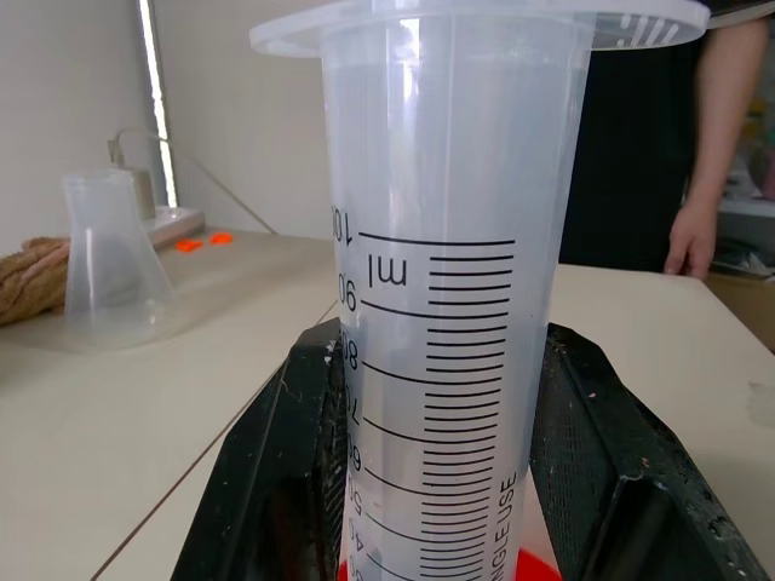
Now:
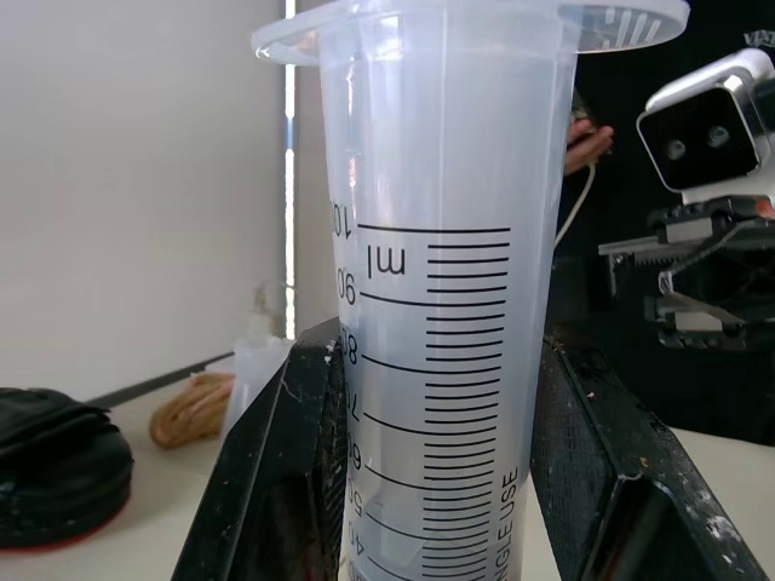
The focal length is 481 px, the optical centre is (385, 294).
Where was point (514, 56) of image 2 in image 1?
moved
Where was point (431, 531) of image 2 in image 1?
moved
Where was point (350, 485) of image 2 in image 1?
moved
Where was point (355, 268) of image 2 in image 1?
moved
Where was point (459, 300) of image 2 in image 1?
moved
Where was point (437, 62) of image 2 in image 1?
moved
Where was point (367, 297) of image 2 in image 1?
moved
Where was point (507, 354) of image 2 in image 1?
moved
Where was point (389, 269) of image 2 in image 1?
moved
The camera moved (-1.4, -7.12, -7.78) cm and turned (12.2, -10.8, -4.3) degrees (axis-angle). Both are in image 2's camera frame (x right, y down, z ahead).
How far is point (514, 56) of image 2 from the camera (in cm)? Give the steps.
In image 1: it moved, so can't triangulate
Estimated depth ≈ 6.3 cm
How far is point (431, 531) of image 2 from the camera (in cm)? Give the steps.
In image 1: it moved, so can't triangulate
Estimated depth ≈ 8.2 cm
